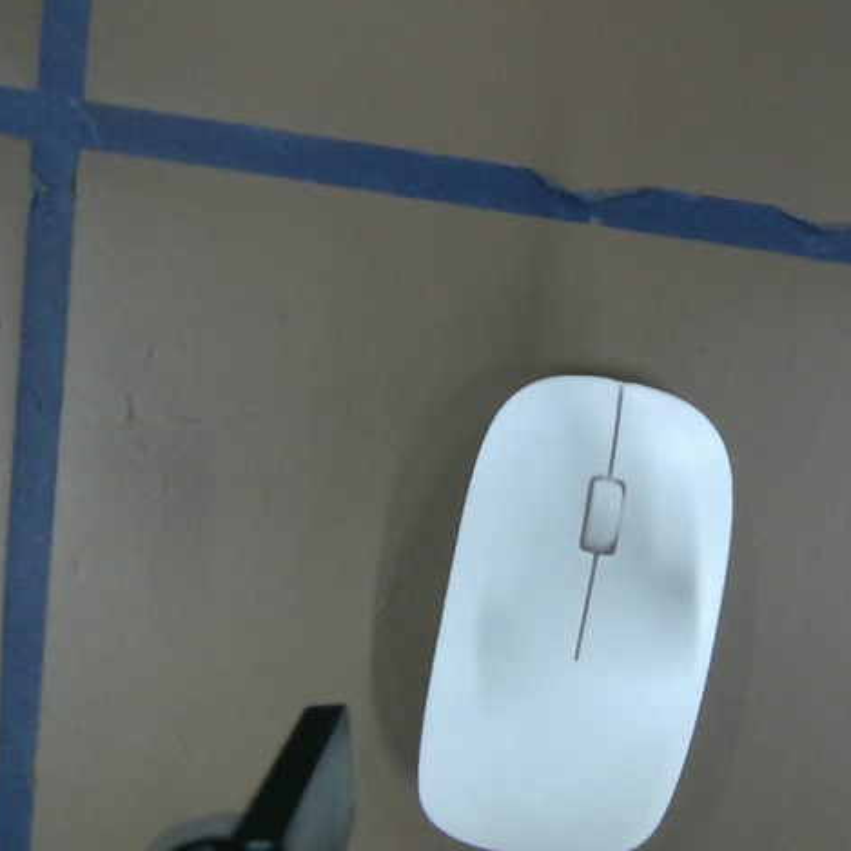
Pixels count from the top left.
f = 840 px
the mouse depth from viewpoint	173 mm
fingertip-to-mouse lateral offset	left by 3 mm
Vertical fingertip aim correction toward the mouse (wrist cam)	up
